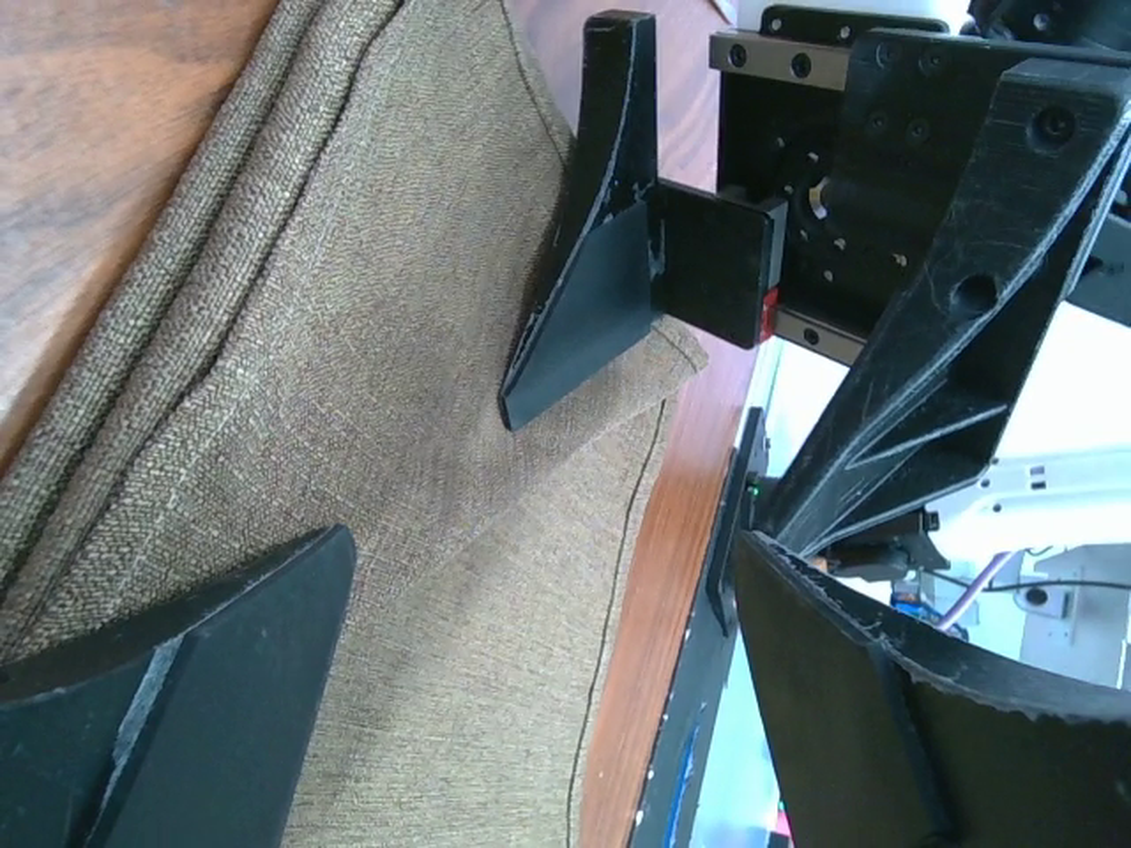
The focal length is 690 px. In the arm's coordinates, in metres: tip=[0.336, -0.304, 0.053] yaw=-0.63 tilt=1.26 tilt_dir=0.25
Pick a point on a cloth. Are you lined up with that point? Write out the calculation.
Cloth: at (285, 375)
Where the gripper would land if lowered vertically: (393, 529)
Offset right in the image: about -0.033 m
Offset up in the image: about 0.035 m
Image right, in the arm's axes = (cos(yaw), sin(yaw)) = (cos(-0.63), sin(-0.63)) = (0.808, -0.589)
Image up, in the arm's axes = (-sin(yaw), cos(yaw)) = (0.589, 0.808)
Move = offset right * image right + offset up * image up = -0.033 * (0.808, -0.589) + 0.035 * (0.589, 0.808) = (-0.006, 0.048) m
Target = tip + move = (0.336, -0.304) + (-0.006, 0.048) = (0.330, -0.256) m
Length of the move = sqrt((-0.006)^2 + 0.048^2) = 0.048 m
Lined up (within 0.02 m)? 0.048 >= 0.02, so no
